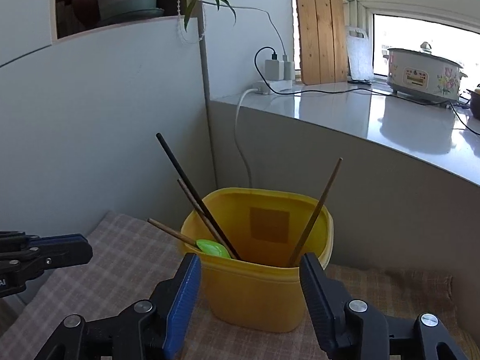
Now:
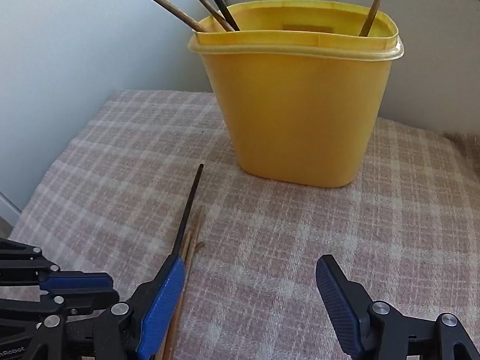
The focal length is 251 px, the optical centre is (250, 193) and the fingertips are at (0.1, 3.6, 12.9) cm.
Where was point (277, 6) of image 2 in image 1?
[246, 193]
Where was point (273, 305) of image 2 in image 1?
out of view
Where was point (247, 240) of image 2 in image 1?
out of view
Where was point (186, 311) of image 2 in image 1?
out of view
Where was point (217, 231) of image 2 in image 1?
out of view
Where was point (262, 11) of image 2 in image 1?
[234, 196]
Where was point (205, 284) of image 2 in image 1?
out of view
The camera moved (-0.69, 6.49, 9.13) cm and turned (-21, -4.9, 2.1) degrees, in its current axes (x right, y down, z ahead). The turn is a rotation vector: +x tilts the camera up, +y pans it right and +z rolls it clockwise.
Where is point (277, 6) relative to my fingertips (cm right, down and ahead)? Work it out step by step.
Same point in image 1: (246, 193)
Lens distortion: too large to triangulate
Estimated depth ≈ 17.9 cm
Right of the camera ≈ 2.4 cm
Down from the camera ≈ -16.9 cm
From the fingertips = (right, down, depth) − fingertips = (2.4, -16.9, 17.9) − (0.1, 3.6, 12.9) = (2.3, -20.5, 5.0) cm
Would the fingertips close on that exact spot? no
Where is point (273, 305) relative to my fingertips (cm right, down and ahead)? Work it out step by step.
Same point in image 1: out of view, so can't triangulate
Estimated depth ≈ 16.3 cm
Right of the camera ≈ 1.6 cm
Down from the camera ≈ 7.9 cm
From the fingertips = (right, down, depth) − fingertips = (1.6, 7.9, 16.3) − (0.1, 3.6, 12.9) = (1.5, 4.3, 3.4) cm
Would the fingertips close on that exact spot? no
